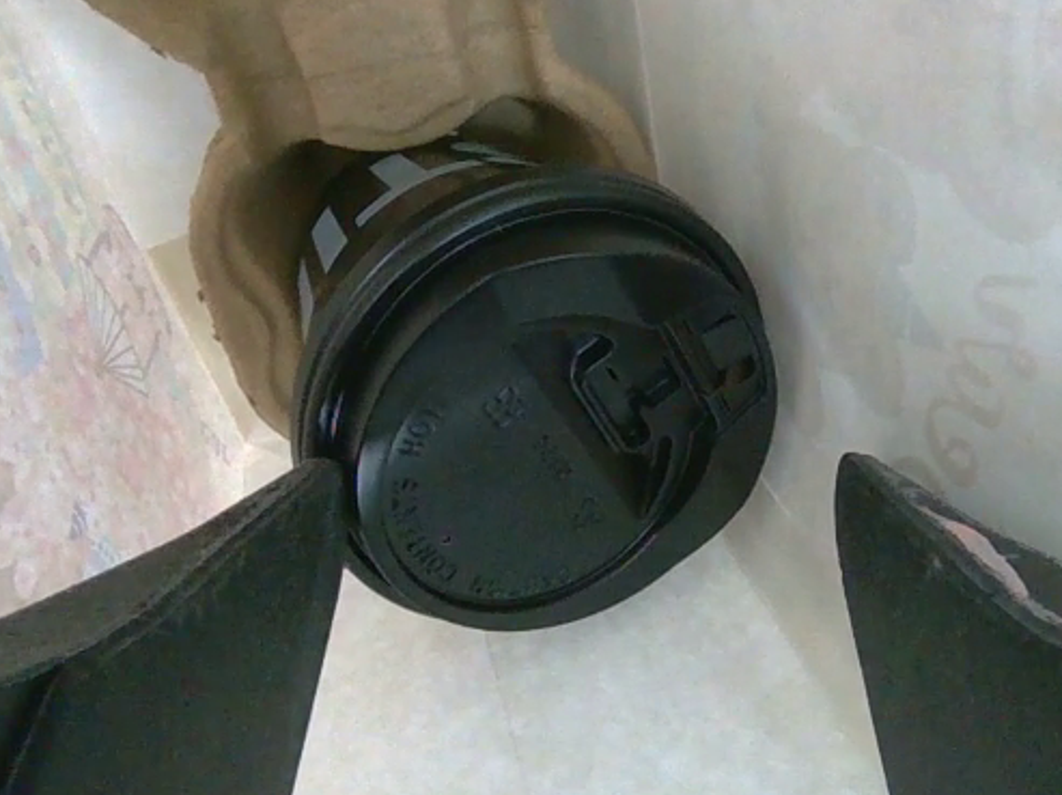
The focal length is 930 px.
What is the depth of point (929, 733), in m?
0.106
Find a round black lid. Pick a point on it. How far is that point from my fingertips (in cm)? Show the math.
Where the fingertips would meet: at (588, 473), depth ≈ 14.9 cm
Round black lid: at (537, 380), depth ≈ 15.6 cm
Ahead = object depth − fingertip depth = 15.6 − 14.9 = 0.7 cm
Right of the fingertips ≈ -0.9 cm
Down from the fingertips ≈ -1.5 cm
Distance = √(ahead² + right² + down²) = √(0.7² + (-0.9)² + (-1.5)²) = 1.9 cm
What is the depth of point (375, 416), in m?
0.145
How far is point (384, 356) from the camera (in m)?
0.147
